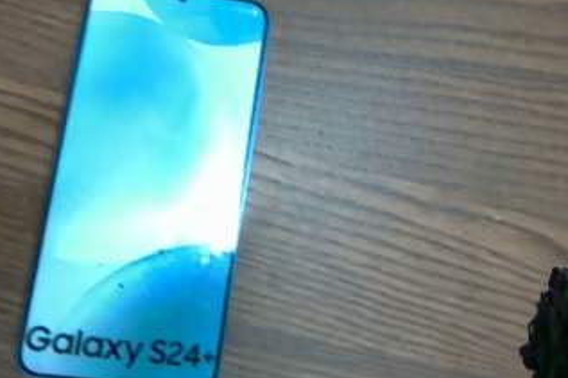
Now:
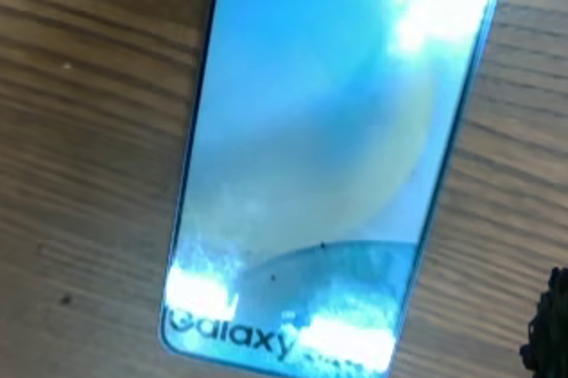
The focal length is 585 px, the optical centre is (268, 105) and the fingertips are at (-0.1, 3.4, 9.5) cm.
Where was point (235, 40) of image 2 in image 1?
[92, 95]
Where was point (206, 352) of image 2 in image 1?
[61, 369]
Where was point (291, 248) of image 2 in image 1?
[134, 257]
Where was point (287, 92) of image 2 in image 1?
[132, 131]
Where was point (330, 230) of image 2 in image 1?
[164, 239]
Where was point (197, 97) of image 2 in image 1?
[61, 141]
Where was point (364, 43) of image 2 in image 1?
[183, 97]
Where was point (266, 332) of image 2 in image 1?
[115, 340]
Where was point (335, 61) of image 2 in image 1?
[164, 109]
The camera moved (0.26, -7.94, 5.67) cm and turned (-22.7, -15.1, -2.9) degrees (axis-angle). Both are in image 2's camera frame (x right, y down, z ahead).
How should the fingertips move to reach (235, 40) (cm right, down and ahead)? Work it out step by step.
Match in image 1: (92, 95)
Lens distortion: small
Without the rotation = (92, 95) rotated by (22.7, 15.1, 2.9) degrees = (252, -152)
Shift in y = -152 - 40 = -192 px
Pixels from centre = -152 - 105 = -257 px
Depth = (focal length * move down - pixels from centre * move ahead) / shift = (585 * (-7.94) - (-257) * 5.67) / (-192) = (-4644.9 - (-1457.19)) / (-192) = -3187.71 / (-192) = 16.6 cm
Right of the camera = (x - centre x) * depth / focal length = (235 - 268) * 16.6 / 585 = -0.9 cm
Down from the camera = (y - centre y) * depth / focal length = (40 - 105) * 16.6 / 585 = -1.8 cm
From the fingertips = (right, down, depth) - fingertips = (-0.9, -1.8, 16.6) - (-0.1, 3.4, 9.5) = (-0.8, -5.2, 7.1) cm
If I closed now, would that point be between the fingertips? no
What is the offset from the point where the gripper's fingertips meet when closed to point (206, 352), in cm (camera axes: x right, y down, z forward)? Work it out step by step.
Match in image 1: (61, 369)
Lens distortion: small
Without the rotation = (61, 369) rotated by (22.7, 15.1, 2.9) degrees = (229, 108)
Shift in y = 108 - 352 = -244 px
Pixels from centre = 108 - 105 = 3 px
Depth = (focal length * move down - pixels from centre * move ahead) / shift = (585 * (-7.94) - 3 * 5.67) / (-244) = (-4644.9 - 17.01) / (-244) = -4661.91 / (-244) = 19.1 cm
Right of the camera = (x - centre x) * depth / focal length = (206 - 268) * 19.1 / 585 = -2.0 cm
Down from the camera = (y - centre y) * depth / focal length = (352 - 105) * 19.1 / 585 = 8.1 cm
From the fingertips = (right, down, depth) - fingertips = (-2.0, 8.1, 19.1) - (-0.1, 3.4, 9.5) = (-1.9, 4.7, 9.6) cm
If I closed now, would that point be between the fingertips? no
